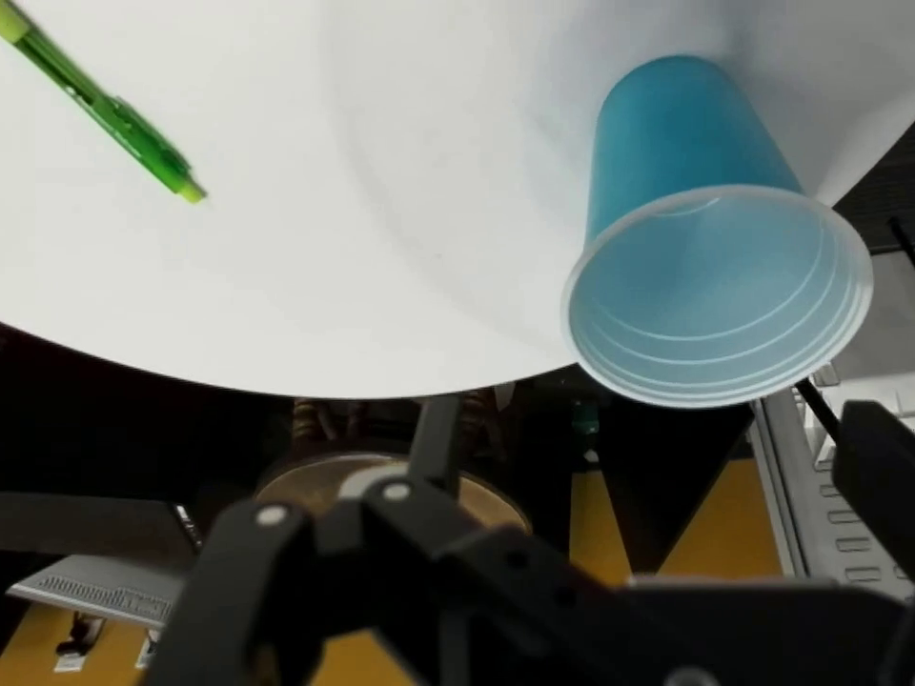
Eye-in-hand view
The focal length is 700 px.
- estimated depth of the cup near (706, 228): 27.8 cm
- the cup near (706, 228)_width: 8.1 cm
